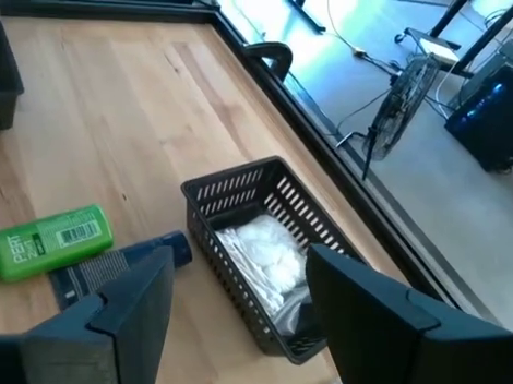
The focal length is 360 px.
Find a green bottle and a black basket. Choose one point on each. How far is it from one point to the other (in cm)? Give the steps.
Green bottle: pixel (36, 247), depth: about 24.6 cm
Black basket: pixel (257, 189), depth: about 34.5 cm
Offset across the image: about 17.1 cm
Depth offset = 34.5 - 24.6 = 9.9 cm
Total distance = sqrt(offset across the image^2 + depth offset^2) = sqrt(17.1^2 + 9.9^2) = 19.8 cm
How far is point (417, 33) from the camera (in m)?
3.19
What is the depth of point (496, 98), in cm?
223.0
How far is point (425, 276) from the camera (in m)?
0.35
